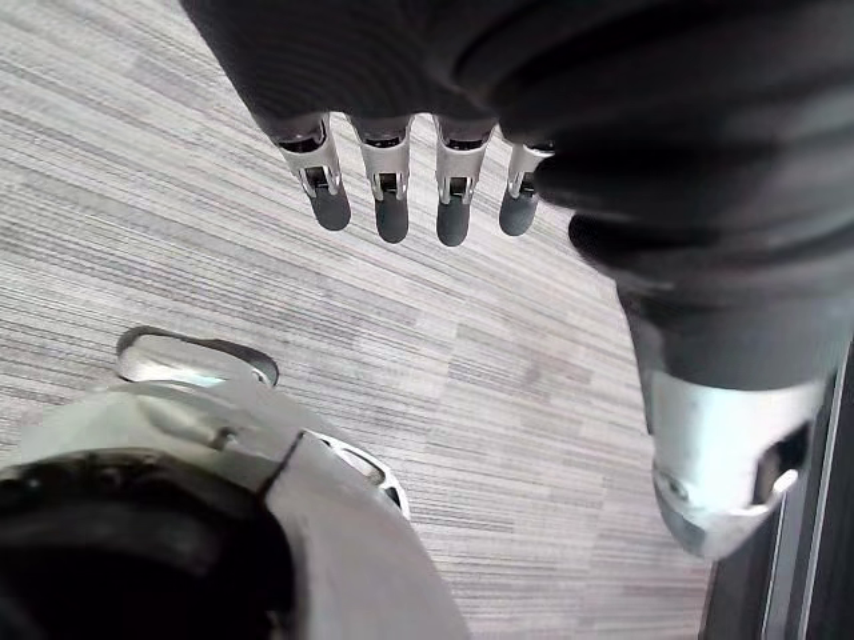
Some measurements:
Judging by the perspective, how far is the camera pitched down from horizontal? 63°
